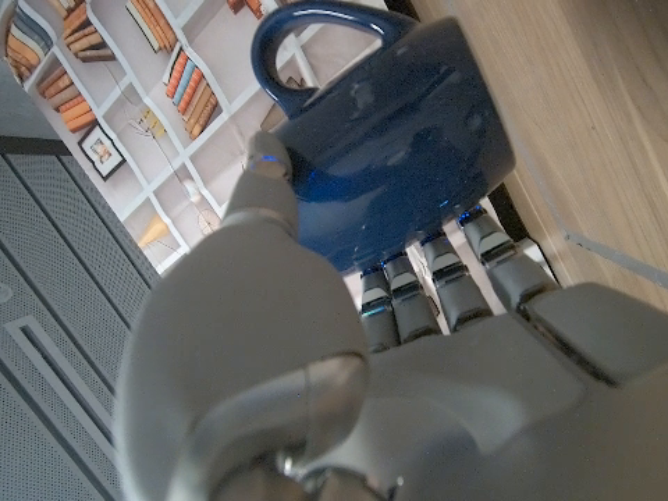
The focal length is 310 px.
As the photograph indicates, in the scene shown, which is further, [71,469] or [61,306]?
[61,306]

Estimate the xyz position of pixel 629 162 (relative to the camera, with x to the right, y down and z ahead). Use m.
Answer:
(0.197, -0.054, 0.190)

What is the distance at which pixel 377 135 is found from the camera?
0.359ft

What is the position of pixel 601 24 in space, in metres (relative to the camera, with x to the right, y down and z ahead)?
(0.143, -0.111, 0.156)

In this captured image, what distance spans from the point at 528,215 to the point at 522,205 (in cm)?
2.0

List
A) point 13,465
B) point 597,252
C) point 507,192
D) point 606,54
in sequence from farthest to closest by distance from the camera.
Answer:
point 13,465 > point 507,192 > point 597,252 > point 606,54

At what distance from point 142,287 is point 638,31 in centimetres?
195.6

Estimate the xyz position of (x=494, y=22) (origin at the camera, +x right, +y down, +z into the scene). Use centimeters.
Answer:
(15.0, -19.4, 28.0)

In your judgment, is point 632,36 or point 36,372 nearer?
point 632,36

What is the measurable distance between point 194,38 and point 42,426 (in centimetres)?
126.1

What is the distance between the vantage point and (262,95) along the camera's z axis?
2.343 feet

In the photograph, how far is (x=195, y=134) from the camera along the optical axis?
2.568 ft

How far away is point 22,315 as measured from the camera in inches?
49.54

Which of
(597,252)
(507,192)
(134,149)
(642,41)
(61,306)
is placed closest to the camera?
(642,41)

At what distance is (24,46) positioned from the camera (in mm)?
857

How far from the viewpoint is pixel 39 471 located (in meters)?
1.076

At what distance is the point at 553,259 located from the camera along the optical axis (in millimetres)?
535

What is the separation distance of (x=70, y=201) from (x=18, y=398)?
0.899 metres

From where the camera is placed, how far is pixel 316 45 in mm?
654

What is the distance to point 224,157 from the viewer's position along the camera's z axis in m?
0.769

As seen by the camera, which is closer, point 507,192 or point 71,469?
point 507,192

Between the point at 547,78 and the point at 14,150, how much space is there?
6.949 ft

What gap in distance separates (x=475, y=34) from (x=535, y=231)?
1.231 feet
